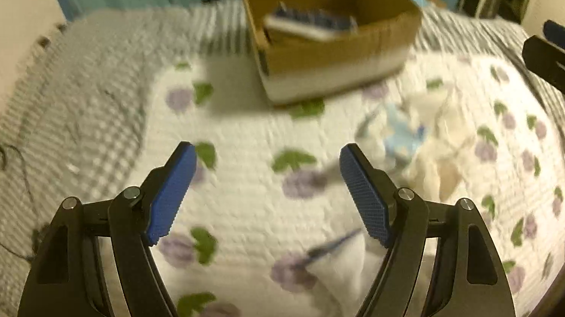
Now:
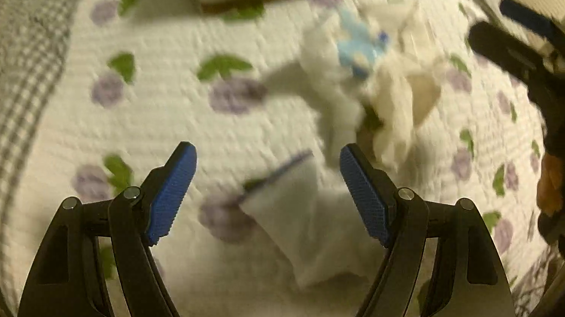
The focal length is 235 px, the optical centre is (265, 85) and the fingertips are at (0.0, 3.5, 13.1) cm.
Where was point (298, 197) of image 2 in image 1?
[350, 260]
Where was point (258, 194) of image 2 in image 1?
[319, 258]
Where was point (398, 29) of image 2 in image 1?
[435, 116]
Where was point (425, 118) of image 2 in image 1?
[452, 192]
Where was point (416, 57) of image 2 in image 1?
[448, 142]
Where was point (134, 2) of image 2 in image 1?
[208, 93]
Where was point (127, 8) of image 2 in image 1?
[201, 98]
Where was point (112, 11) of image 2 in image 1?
[187, 99]
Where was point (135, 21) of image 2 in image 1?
[211, 112]
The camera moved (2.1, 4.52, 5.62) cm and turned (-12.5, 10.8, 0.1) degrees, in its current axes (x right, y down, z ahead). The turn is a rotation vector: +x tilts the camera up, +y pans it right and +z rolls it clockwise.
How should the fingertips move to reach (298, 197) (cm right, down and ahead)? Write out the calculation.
Same point in image 1: (350, 260)
Lens distortion: too large to triangulate
Depth ≈ 15.7 cm
Right of the camera ≈ 2.4 cm
Down from the camera ≈ 8.2 cm
From the fingertips = (right, down, depth) - fingertips = (2.4, 8.2, 15.7) - (0.0, 3.5, 13.1) = (2.4, 4.7, 2.6) cm
Between the fingers? no
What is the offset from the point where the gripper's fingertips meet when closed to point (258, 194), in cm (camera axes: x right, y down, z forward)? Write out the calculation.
Same point in image 1: (319, 258)
Lens distortion: too large to triangulate
Depth ≈ 15.8 cm
Right of the camera ≈ -0.5 cm
Down from the camera ≈ 7.9 cm
From the fingertips = (right, down, depth) - fingertips = (-0.5, 7.9, 15.8) - (0.0, 3.5, 13.1) = (-0.5, 4.4, 2.7) cm
Between the fingers? no
